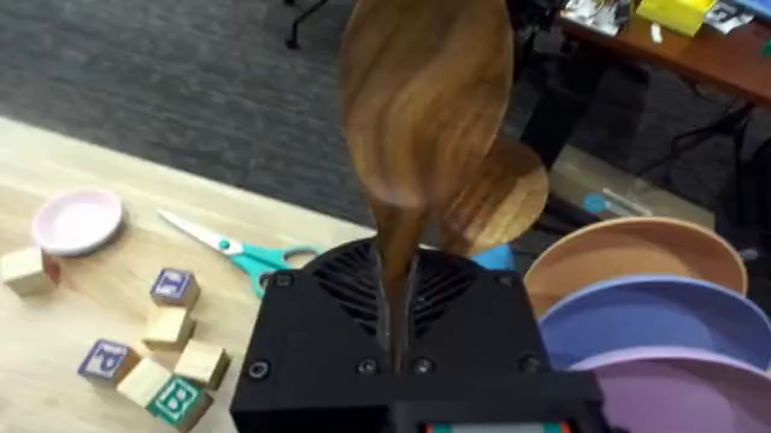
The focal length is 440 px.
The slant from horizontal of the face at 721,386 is 73°.
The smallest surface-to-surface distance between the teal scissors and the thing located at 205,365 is 68 mm.
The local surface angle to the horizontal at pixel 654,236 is 86°.
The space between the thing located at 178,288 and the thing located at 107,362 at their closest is 45 mm.
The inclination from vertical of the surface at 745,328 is 8°.
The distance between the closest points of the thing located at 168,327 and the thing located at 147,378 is 15 mm.
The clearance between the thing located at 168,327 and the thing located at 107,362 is 9 mm.
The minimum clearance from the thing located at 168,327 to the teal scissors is 59 mm.
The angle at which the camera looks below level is 51°.
